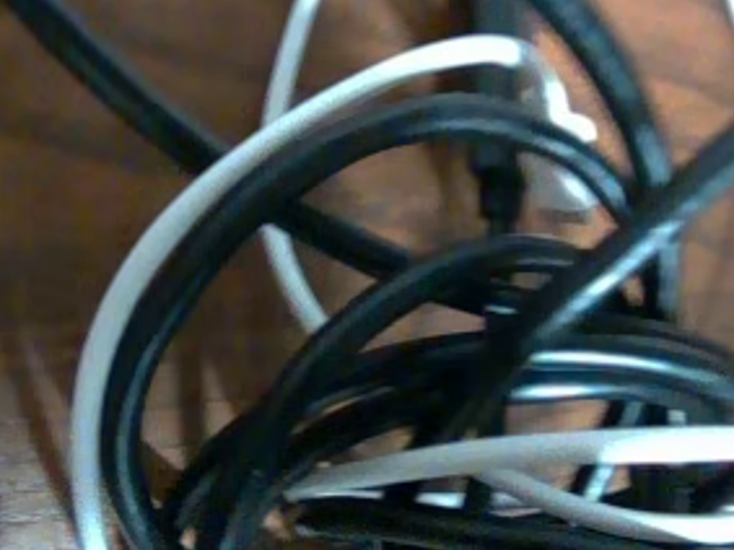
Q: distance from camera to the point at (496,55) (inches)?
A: Roughly 5.1 inches from the viewpoint.
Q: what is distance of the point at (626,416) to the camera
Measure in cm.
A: Roughly 11.2 centimeters from the viewpoint.
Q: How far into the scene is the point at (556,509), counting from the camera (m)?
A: 0.100 meters, roughly.
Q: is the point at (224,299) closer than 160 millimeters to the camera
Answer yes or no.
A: Yes.
